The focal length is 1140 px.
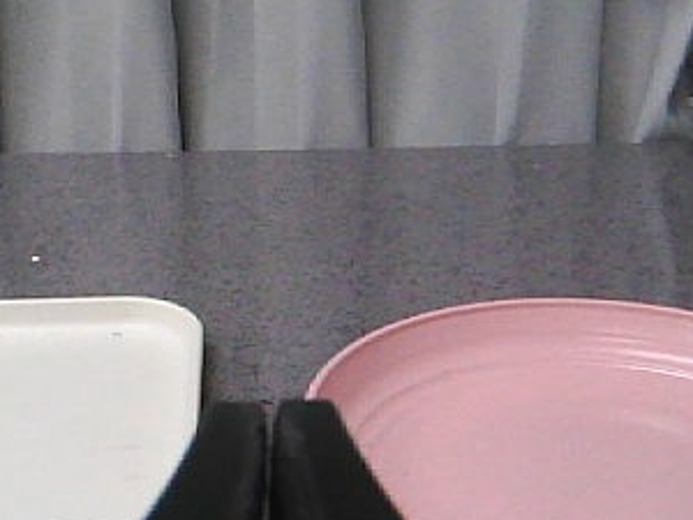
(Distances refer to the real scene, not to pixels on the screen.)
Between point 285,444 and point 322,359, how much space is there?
0.365m

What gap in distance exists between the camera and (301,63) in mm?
762

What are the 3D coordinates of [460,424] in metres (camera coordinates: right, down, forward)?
(0.040, 0.057, 0.408)

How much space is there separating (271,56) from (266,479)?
689 mm

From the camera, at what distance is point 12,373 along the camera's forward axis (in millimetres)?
444

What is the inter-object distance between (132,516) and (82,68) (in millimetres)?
470

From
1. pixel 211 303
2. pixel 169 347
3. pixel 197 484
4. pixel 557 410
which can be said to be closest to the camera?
pixel 197 484

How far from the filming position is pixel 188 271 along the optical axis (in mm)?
563

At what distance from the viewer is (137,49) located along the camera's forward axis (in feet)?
2.450

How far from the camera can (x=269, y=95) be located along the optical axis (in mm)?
779

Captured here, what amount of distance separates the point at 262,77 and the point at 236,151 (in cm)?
5.4

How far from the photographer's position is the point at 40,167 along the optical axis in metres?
0.734

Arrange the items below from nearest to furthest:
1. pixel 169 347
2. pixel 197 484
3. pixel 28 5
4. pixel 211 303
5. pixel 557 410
pixel 197 484 → pixel 557 410 → pixel 169 347 → pixel 211 303 → pixel 28 5

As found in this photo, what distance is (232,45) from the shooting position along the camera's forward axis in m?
0.771

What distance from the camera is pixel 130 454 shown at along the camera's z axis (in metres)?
0.389

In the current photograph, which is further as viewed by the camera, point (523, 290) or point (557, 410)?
point (523, 290)

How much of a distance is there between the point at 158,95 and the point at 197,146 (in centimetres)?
4.6

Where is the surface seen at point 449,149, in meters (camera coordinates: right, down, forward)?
(0.070, -0.075, 0.779)

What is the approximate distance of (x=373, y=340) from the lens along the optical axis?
0.422 metres

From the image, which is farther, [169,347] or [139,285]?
[139,285]

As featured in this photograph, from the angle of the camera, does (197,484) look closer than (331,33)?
Yes

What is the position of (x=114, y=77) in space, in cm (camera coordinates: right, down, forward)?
(-15.5, -12.2, 75.6)

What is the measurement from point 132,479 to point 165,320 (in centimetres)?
11.5
